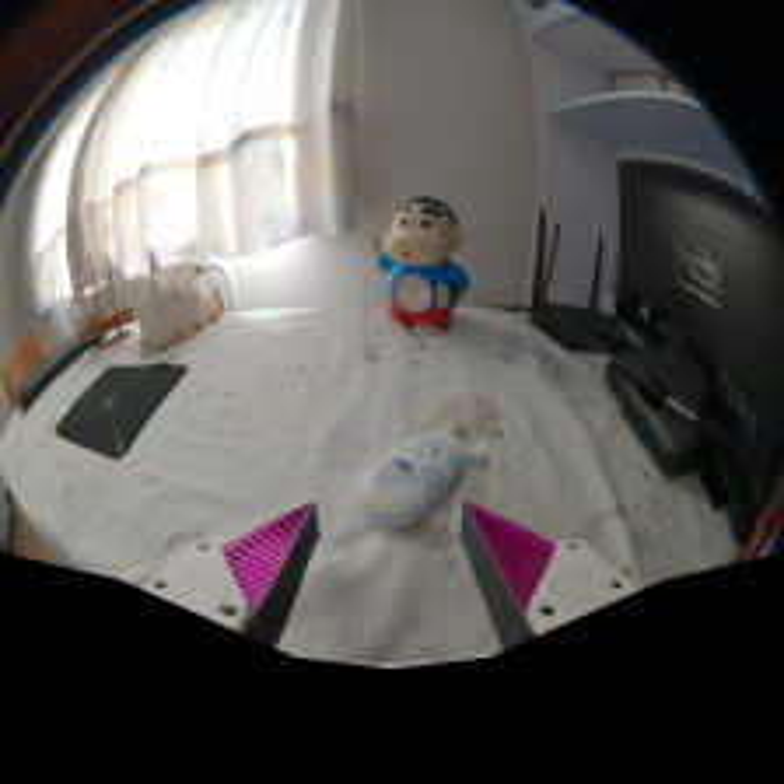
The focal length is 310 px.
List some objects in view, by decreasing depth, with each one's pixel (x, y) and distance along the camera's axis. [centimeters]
- cartoon figurine clock: [425, 285]; 45.6 cm
- white fabric bag: [176, 302]; 45.3 cm
- white computer mouse: [414, 477]; 24.4 cm

